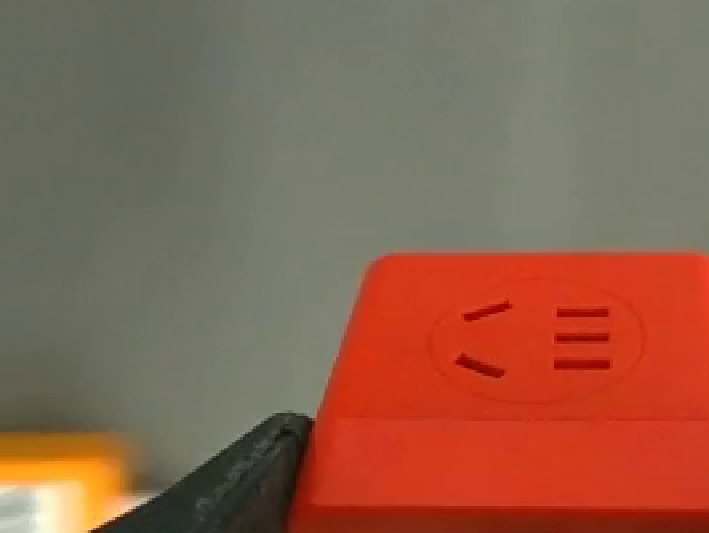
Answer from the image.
The distance from the camera to the point at (638,22) is 369 millimetres.
The distance from the camera to the point at (454,427) is 127 millimetres.
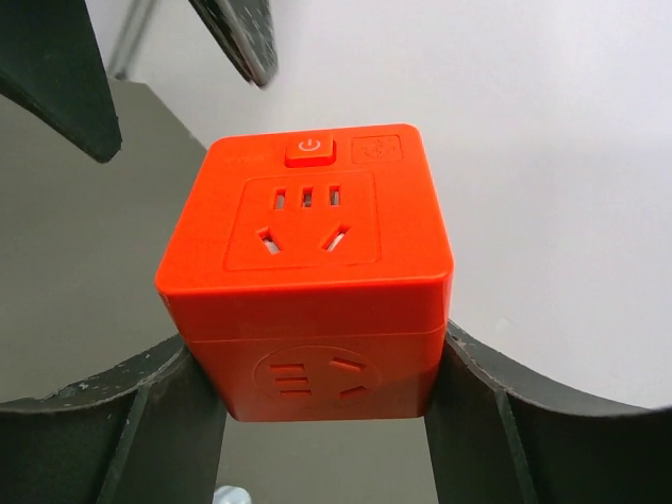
The distance from the camera to the point at (203,222) is 92 millimetres.
The distance from the camera to the point at (242,216) is 92 millimetres.
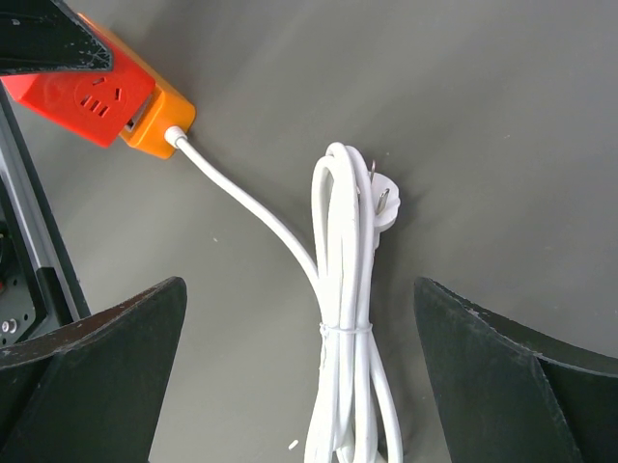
The distance from the camera to the point at (385,327) is 209 millimetres.
The distance from the camera to the point at (428,125) is 210 millimetres.
